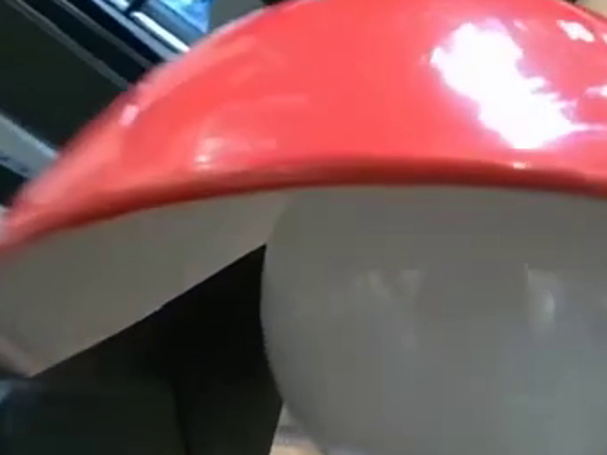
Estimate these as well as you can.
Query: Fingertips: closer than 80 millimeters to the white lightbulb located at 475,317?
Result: Yes.
